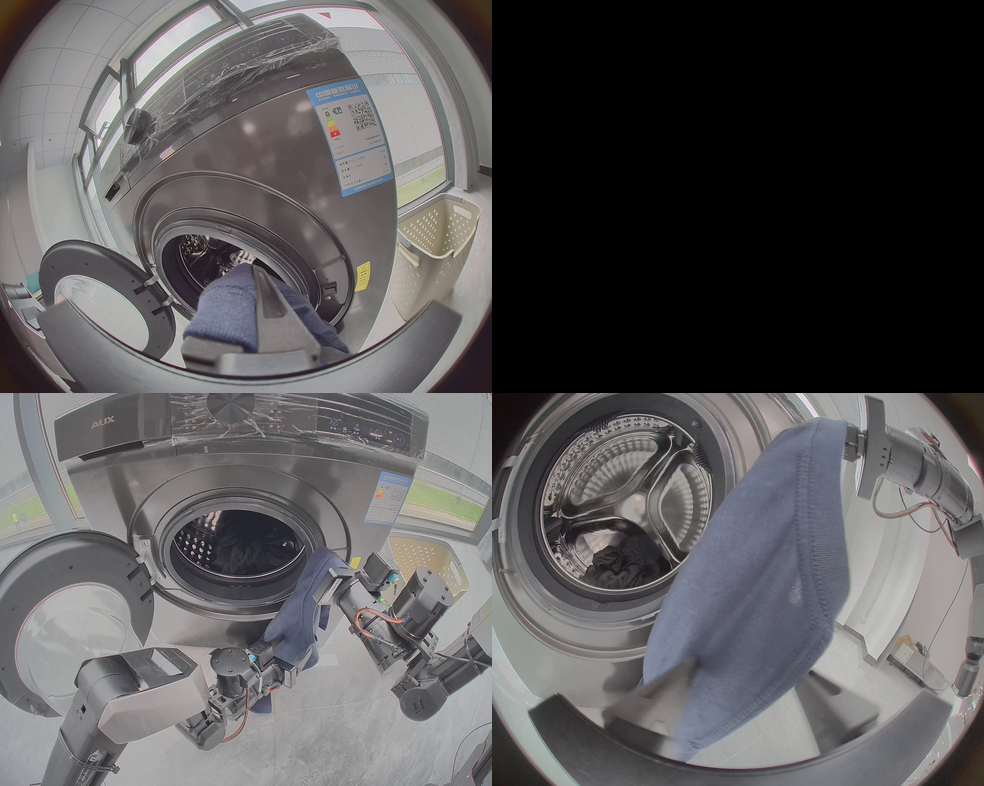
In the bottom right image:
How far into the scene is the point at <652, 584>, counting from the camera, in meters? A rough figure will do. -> I'd say 0.21 m.
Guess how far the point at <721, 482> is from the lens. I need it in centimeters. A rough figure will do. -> 15 cm.
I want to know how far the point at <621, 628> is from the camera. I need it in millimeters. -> I'd estimate 147 mm.
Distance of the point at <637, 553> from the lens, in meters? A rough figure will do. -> Looks like 0.33 m.
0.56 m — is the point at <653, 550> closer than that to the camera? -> Yes.
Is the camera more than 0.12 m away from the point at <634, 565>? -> Yes.
